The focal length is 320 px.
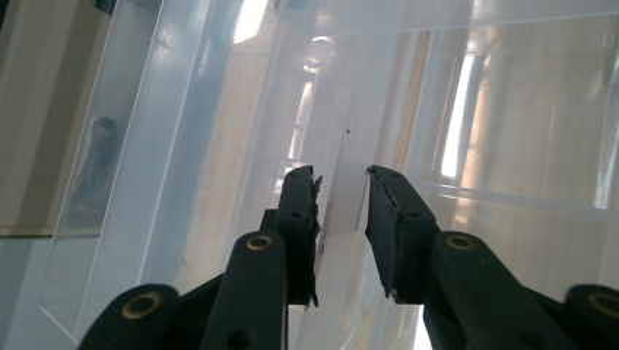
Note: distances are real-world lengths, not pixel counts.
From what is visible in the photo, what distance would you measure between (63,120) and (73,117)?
3.1 cm

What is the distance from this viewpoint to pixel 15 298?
0.963 m

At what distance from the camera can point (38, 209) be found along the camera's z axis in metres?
1.007

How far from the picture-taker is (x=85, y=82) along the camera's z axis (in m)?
1.073

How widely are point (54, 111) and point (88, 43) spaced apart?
263 millimetres

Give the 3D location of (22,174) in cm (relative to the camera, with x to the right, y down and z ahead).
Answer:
(-88.1, 0.1, 96.6)

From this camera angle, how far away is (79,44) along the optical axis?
3.454 feet

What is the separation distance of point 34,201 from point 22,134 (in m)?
0.212

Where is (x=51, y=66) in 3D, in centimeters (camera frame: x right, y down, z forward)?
(-81.8, -34.2, 99.7)

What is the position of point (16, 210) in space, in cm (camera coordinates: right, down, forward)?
(-89.8, 11.4, 96.5)

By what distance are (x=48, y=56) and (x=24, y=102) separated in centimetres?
16.7

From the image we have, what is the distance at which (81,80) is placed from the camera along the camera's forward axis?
106.5cm

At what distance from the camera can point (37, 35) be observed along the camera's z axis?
96.4cm

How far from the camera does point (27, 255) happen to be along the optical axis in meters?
0.976

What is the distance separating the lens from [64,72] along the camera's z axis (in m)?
1.026

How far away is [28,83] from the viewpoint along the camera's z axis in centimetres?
95.5
